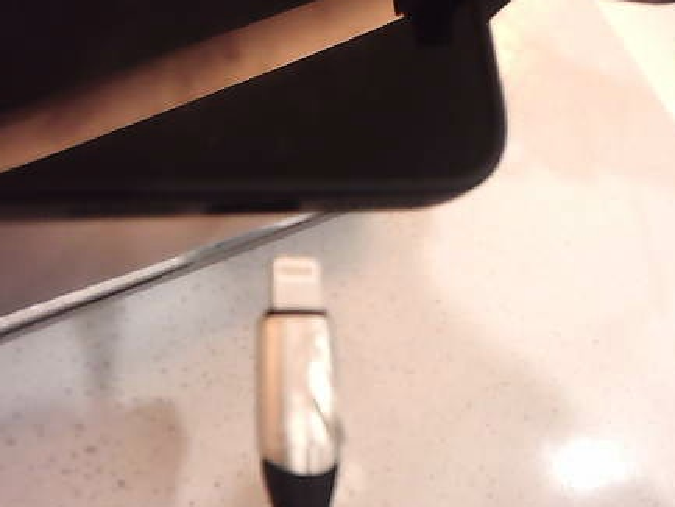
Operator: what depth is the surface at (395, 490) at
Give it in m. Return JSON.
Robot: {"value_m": 0.200}
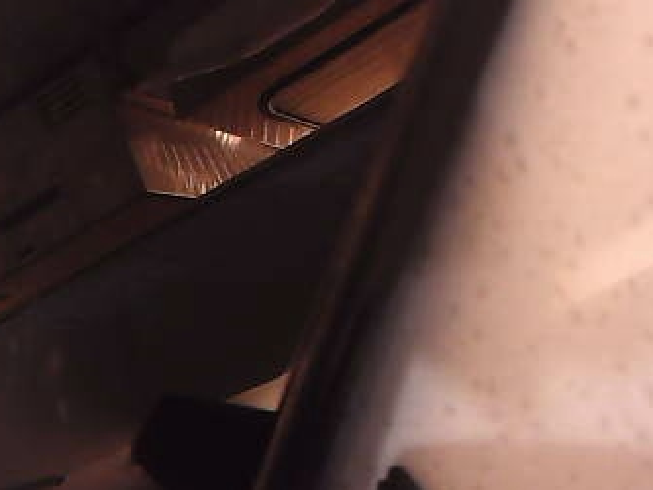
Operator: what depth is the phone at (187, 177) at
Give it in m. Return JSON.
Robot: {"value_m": 0.103}
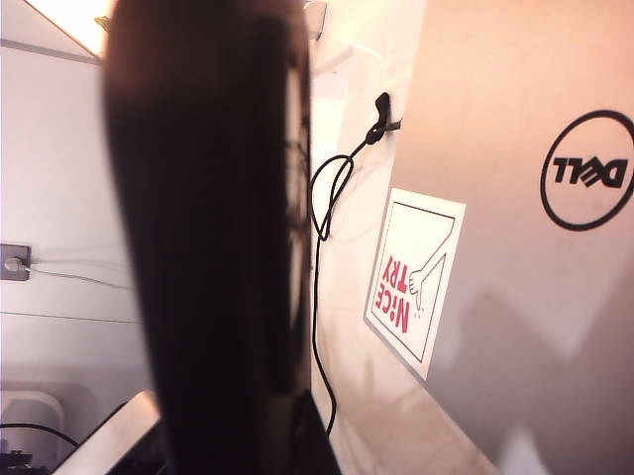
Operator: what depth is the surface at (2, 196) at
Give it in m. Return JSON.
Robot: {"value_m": 1.041}
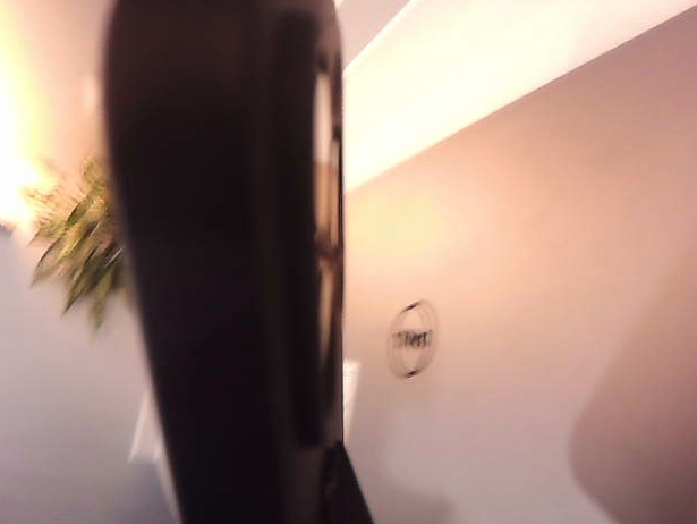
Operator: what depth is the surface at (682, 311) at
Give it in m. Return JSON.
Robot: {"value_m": 0.148}
